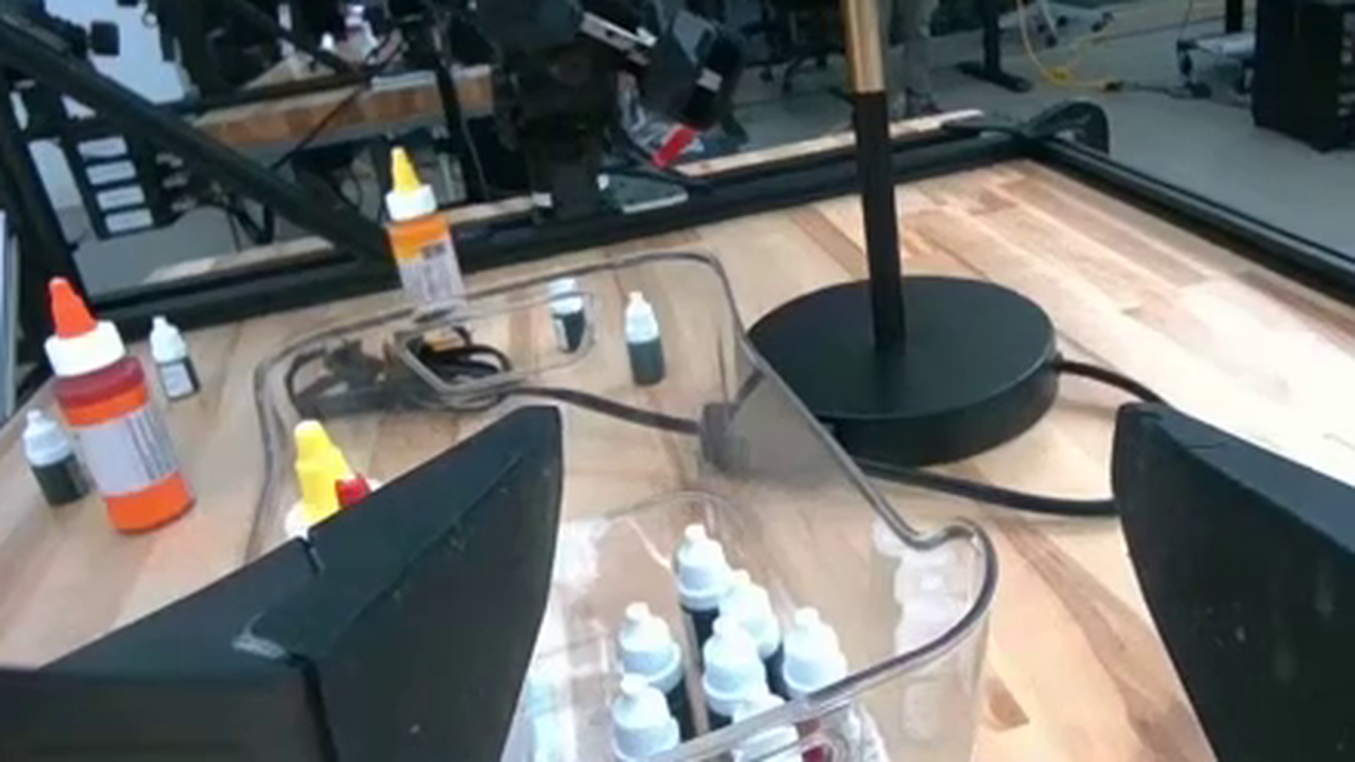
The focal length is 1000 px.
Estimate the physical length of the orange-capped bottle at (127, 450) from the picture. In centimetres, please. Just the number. 12.0
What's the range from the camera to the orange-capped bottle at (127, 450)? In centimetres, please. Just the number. 44.6
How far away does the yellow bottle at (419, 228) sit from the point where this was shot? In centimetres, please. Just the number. 59.3
